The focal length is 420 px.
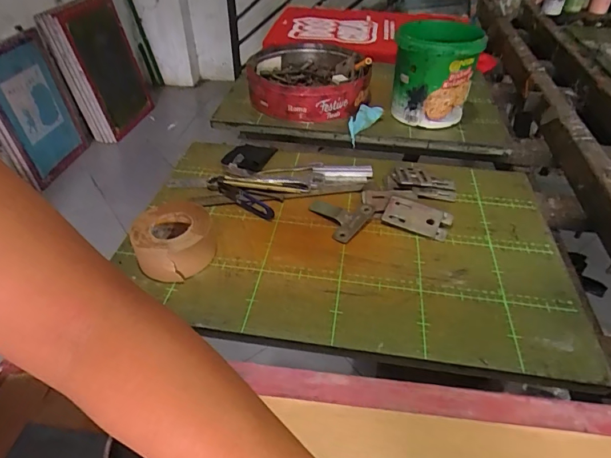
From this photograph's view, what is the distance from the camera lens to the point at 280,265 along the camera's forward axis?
21.75 inches

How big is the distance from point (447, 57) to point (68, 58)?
6.655ft

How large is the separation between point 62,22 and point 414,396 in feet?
7.800

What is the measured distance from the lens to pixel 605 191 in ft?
2.039

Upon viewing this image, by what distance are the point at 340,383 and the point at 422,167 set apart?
0.453m

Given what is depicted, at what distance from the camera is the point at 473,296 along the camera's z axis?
52.3 centimetres

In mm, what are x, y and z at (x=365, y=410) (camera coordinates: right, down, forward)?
(52, 156, 363)

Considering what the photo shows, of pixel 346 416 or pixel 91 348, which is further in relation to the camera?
pixel 346 416

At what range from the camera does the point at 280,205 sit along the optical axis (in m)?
0.640

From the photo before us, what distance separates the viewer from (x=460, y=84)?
0.774m

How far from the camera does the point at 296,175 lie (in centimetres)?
69.3

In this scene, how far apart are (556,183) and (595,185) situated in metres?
0.237

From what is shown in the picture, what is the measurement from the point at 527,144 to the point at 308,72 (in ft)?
1.549

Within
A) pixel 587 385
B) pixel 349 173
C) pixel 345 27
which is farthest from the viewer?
pixel 345 27

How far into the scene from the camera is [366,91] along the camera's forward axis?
2.812ft

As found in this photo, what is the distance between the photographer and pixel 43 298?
0.239m

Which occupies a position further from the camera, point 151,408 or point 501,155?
point 501,155

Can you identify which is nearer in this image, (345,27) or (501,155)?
(501,155)

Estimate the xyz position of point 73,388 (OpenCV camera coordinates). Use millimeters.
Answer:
(-144, 99, 262)

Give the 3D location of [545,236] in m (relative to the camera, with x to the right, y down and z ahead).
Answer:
(0.342, 0.011, 0.600)

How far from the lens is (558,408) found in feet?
1.161

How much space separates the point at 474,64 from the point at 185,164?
1.798 ft

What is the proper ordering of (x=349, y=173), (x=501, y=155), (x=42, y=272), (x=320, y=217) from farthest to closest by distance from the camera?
1. (x=501, y=155)
2. (x=349, y=173)
3. (x=320, y=217)
4. (x=42, y=272)
